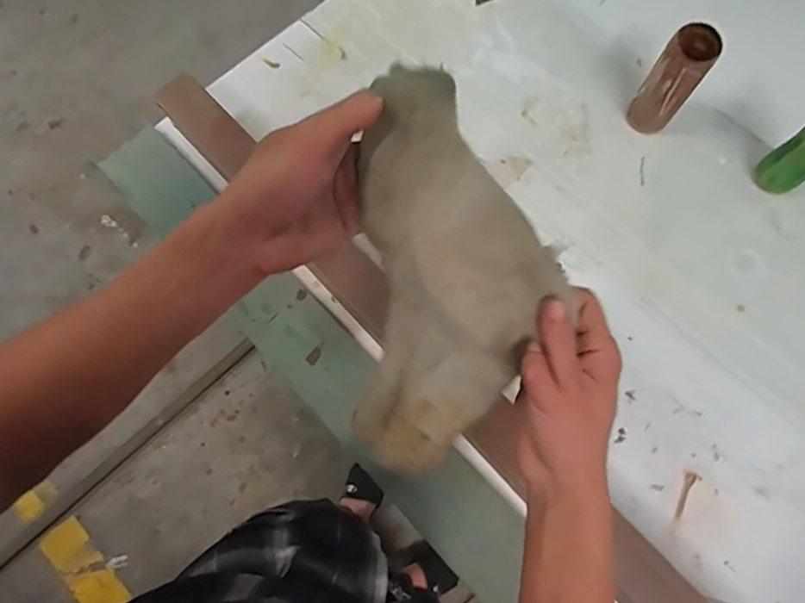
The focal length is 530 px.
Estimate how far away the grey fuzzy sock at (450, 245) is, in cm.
36.1
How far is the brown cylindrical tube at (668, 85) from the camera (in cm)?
74.0
